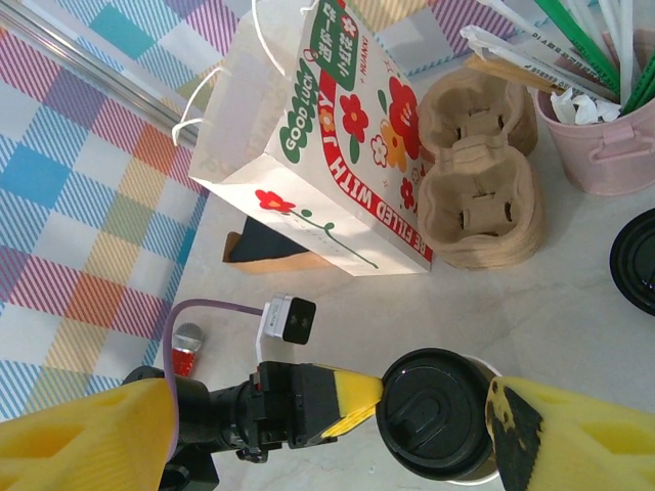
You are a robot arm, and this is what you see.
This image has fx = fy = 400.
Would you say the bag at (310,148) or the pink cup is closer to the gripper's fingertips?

bag

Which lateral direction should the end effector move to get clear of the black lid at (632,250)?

left

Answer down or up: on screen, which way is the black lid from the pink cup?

down

